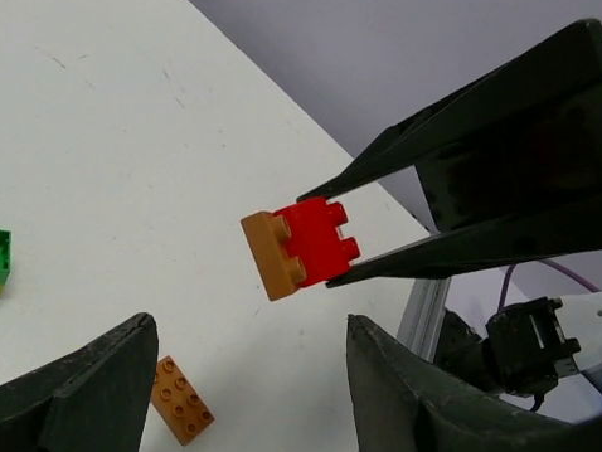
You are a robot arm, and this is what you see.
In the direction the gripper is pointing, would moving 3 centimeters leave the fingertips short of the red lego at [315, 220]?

Yes.

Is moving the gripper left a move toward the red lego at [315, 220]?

No.

